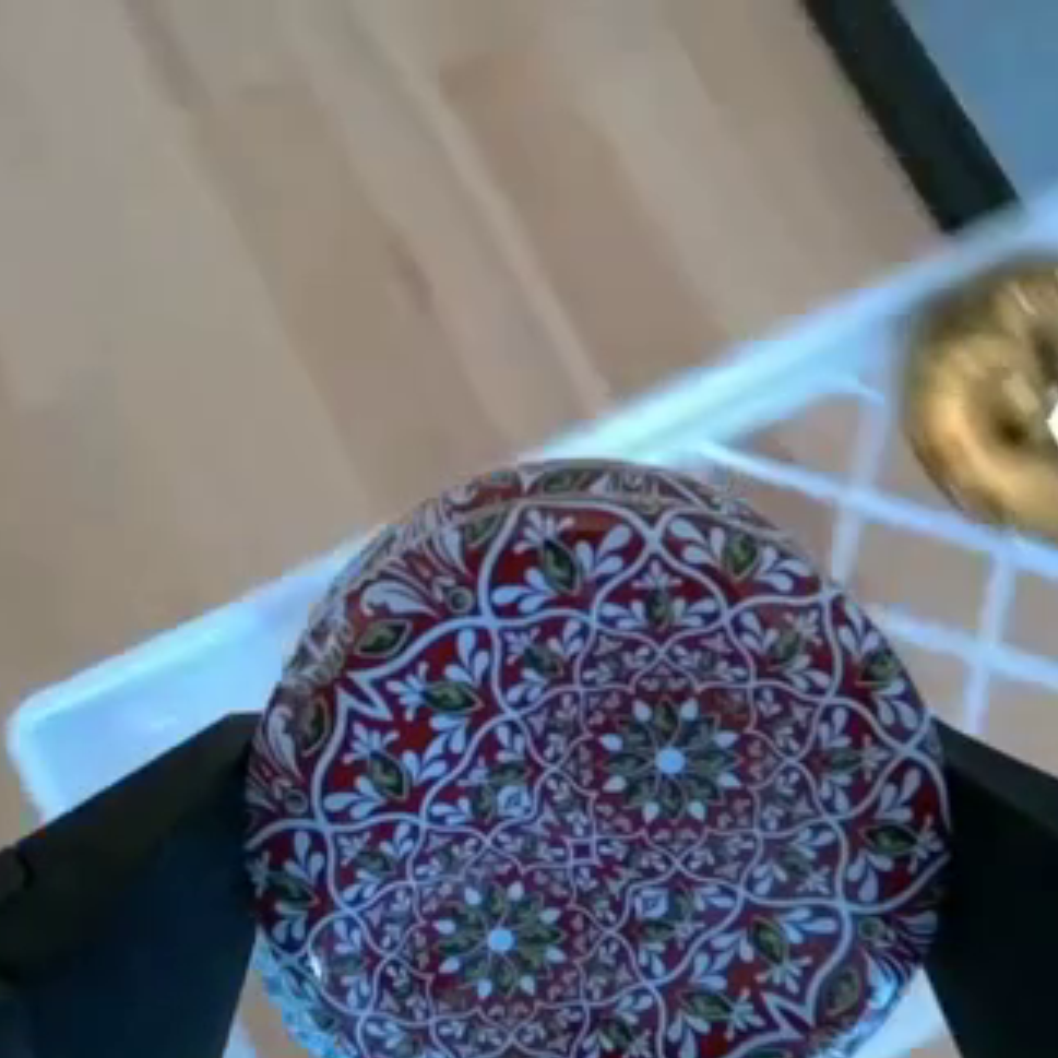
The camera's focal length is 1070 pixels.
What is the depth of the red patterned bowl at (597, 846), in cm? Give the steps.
True size ≈ 5.9 cm
Edges: (249, 791), (943, 819)
Size in the image = √((943 - 249)² + (819 - 791)²) = 695 px
Distance from the camera = focal length · true size / size in the image = 1070 · 5.9 / 695 = 9.1 cm
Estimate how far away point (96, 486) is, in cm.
36.5
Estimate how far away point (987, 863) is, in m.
0.085
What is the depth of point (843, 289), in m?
0.398
